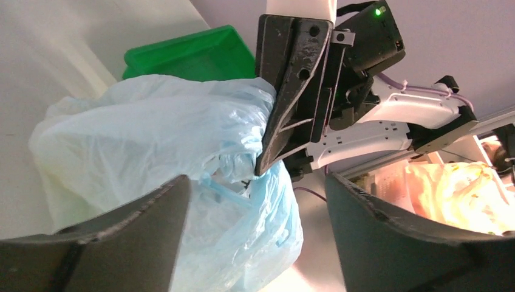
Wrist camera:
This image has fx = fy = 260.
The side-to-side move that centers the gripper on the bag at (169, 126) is 5.7 cm to the left.
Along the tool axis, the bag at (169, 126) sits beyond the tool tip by 3.7 cm.
